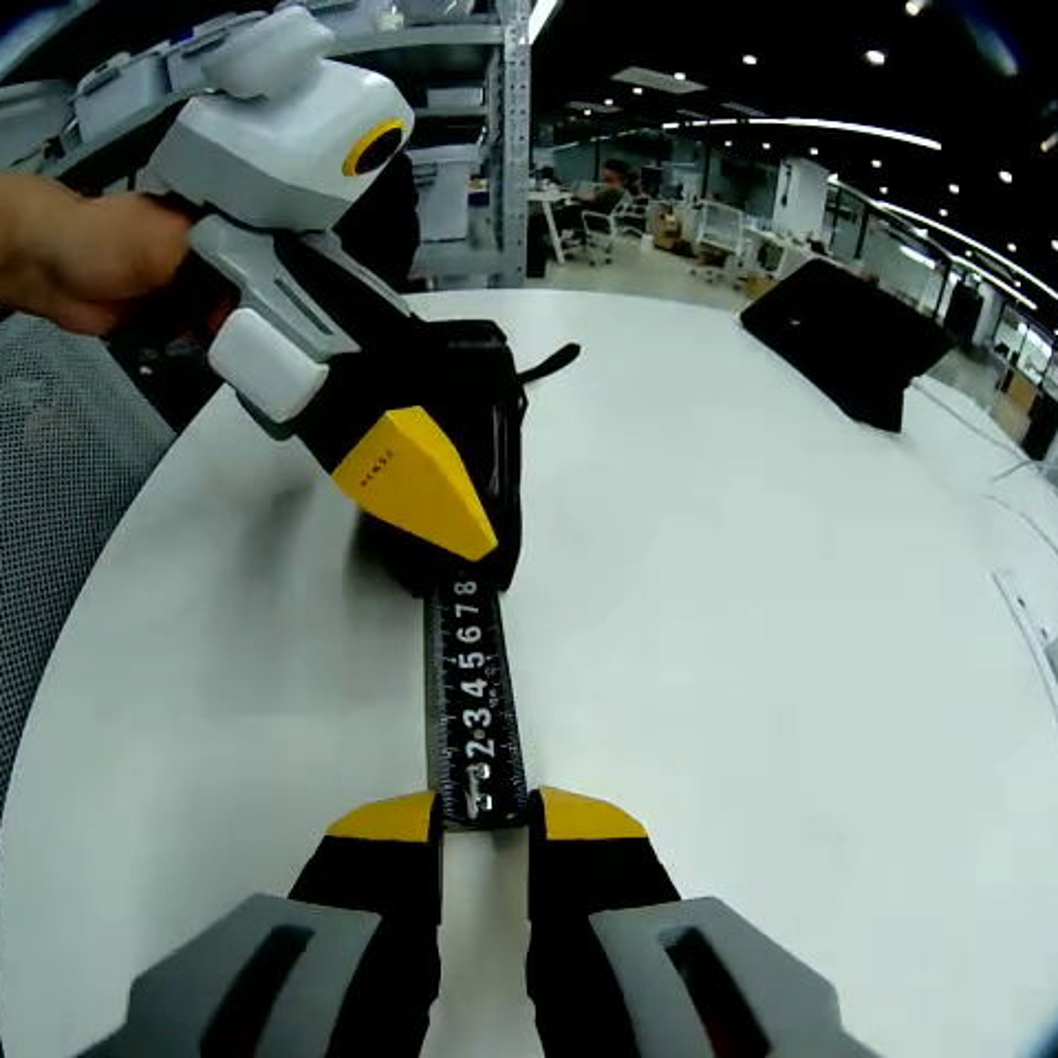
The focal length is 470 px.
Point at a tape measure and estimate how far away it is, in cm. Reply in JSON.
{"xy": [474, 743], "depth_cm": 11.8}
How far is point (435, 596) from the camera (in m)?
0.162
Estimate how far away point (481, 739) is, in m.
0.119
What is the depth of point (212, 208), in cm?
9.6
